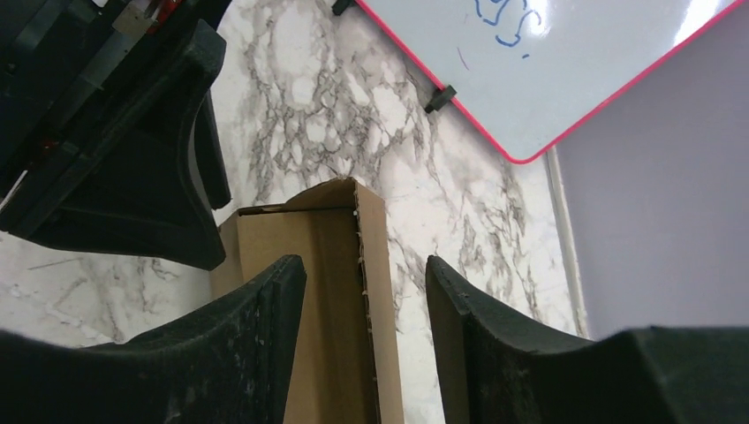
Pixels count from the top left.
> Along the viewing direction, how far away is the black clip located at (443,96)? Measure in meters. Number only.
0.442
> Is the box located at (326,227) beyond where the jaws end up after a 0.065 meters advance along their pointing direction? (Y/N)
N
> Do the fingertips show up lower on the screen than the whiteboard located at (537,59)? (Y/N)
Y
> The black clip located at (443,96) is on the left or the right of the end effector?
right
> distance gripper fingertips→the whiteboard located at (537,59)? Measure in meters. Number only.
0.380
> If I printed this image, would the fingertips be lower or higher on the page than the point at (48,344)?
higher
